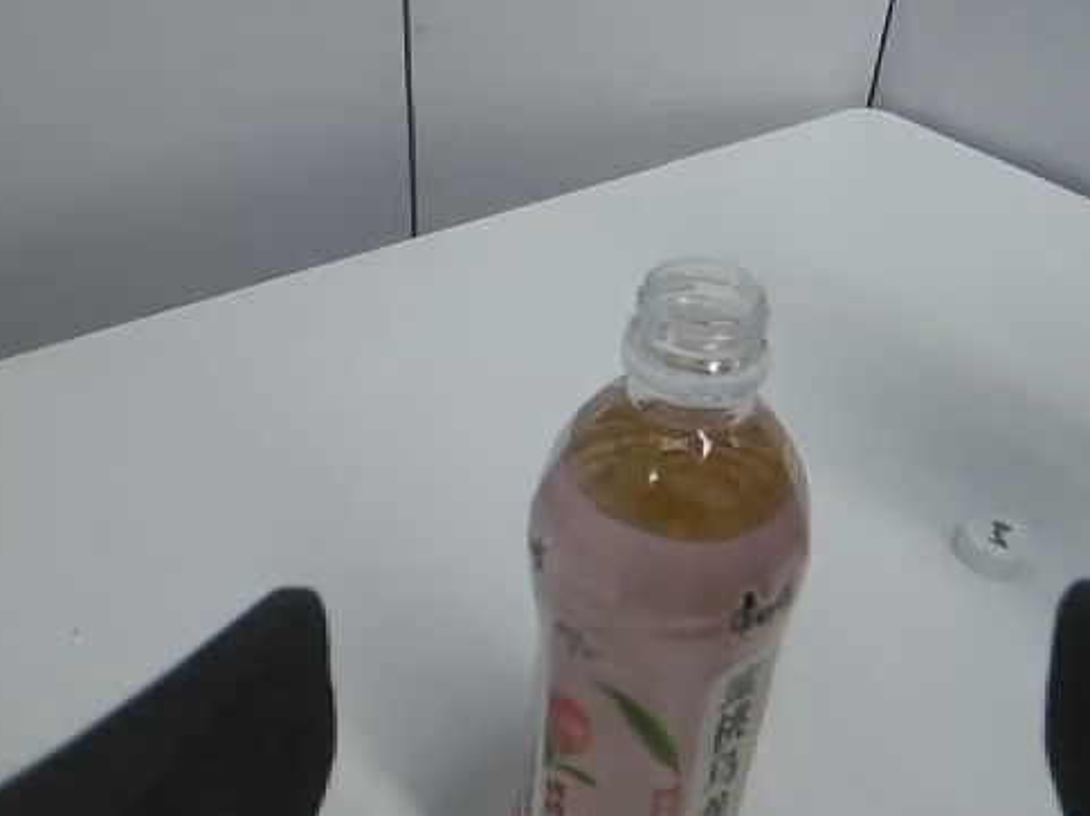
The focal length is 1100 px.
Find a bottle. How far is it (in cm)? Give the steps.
Pixel: (670, 509)
Opposite edges: (535, 583), (793, 597)
Size in the image = √((793 - 535)² + (597 - 583)²) = 258 px
Physical size ≈ 5.7 cm
Distance = focal length × physical size / size in the image = 1100 × 5.7 / 258 = 24.3 cm
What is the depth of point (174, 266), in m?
0.648
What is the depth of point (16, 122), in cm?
55.6
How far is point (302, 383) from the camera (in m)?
0.521
